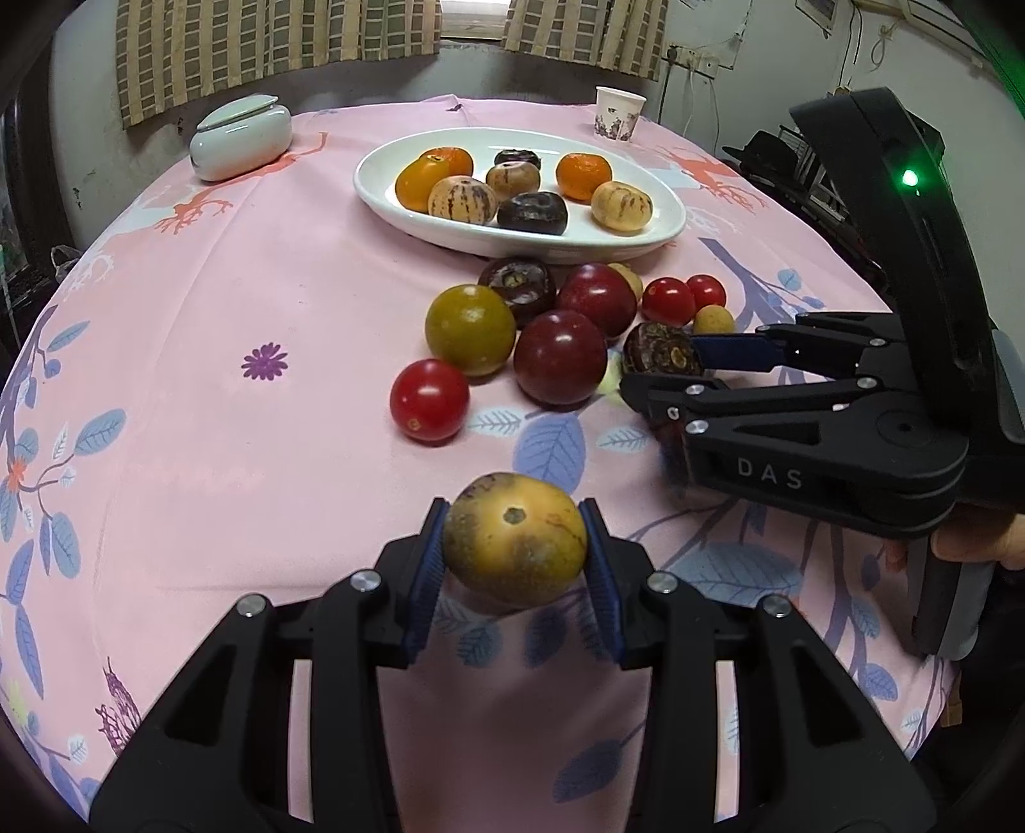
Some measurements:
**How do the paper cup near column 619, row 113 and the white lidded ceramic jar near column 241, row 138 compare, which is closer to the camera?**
The white lidded ceramic jar.

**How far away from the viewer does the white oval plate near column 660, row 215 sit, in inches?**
Around 10.7 in.

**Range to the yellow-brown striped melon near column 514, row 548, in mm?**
Around 92 mm.

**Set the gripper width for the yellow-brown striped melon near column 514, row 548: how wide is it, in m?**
Around 0.039 m.

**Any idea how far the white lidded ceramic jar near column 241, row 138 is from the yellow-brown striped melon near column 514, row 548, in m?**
Around 0.491 m.

